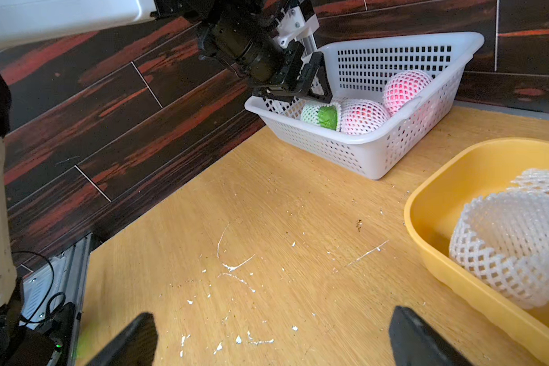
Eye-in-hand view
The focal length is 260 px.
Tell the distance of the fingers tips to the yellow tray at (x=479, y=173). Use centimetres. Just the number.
31.3
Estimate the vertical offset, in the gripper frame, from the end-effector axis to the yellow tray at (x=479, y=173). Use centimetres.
4.3 down
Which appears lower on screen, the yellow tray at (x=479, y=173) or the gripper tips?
the gripper tips
